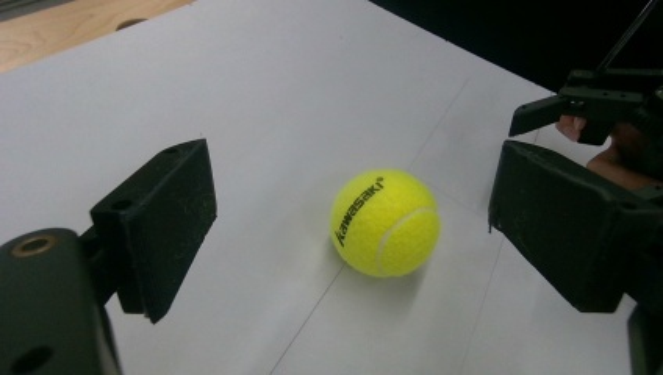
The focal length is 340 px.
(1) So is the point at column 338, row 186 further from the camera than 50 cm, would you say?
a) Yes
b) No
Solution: b) No
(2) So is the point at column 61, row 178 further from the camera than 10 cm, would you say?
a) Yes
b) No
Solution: a) Yes
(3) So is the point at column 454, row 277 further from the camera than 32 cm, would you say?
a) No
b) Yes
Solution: a) No
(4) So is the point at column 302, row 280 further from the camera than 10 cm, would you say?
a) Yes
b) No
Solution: a) Yes
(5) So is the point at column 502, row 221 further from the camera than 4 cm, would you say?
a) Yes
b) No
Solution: a) Yes
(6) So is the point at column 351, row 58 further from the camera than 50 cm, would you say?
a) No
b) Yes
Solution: a) No
